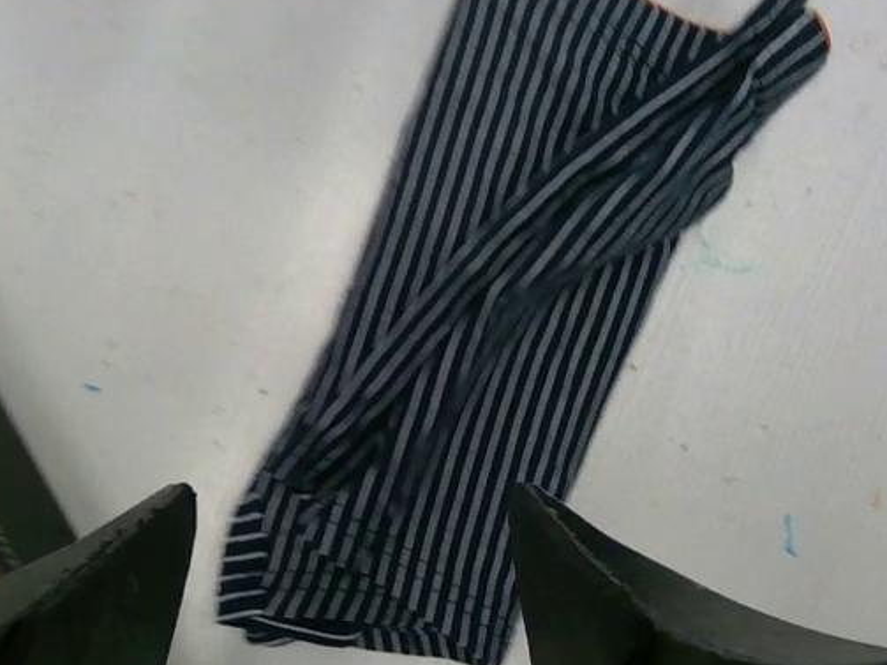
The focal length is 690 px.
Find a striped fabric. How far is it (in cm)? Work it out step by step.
Position in the image: (582, 119)
Edge pixels: (375, 647), (651, 4)
Apparent size = √((651 - 375)² + (647 - 4)²) = 700 px
True size ≈ 26.1 cm
Distance = focal length × true size / apparent size = 690 × 26.1 / 700 = 25.7 cm
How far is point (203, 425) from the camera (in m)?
0.257
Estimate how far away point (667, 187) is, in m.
0.246
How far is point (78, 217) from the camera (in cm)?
25.5
